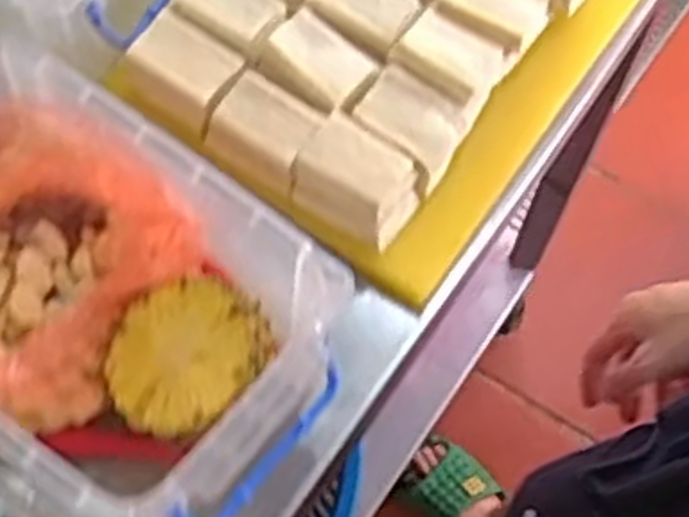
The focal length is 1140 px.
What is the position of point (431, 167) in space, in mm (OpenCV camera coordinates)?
(63, -65, 821)

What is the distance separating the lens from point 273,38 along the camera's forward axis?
844mm

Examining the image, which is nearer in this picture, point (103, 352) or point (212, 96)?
point (103, 352)

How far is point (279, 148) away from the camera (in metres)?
0.82

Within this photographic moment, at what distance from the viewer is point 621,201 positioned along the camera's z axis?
193.3 centimetres

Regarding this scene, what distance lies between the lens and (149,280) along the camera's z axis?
0.75 metres

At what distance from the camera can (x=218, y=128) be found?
2.724 ft

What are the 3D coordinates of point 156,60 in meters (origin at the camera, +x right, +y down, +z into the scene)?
(-0.134, -0.142, 0.818)

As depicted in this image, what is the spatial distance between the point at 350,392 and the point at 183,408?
5.19 inches

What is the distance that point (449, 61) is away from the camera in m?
0.85

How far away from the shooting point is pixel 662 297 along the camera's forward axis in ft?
2.31

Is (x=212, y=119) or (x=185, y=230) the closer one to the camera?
(x=185, y=230)

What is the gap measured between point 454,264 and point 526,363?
100.9 centimetres

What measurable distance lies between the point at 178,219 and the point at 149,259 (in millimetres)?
32

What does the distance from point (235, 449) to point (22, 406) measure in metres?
0.17

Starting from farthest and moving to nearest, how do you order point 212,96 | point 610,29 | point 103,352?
1. point 610,29
2. point 212,96
3. point 103,352

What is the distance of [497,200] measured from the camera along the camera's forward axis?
872 millimetres

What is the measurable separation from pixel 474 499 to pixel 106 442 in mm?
846

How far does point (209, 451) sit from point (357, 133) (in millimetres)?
269

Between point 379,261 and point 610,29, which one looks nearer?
point 379,261

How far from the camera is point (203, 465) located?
2.112ft

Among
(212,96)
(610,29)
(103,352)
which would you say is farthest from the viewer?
(610,29)

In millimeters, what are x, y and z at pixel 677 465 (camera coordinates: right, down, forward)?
(169, 105, 576)
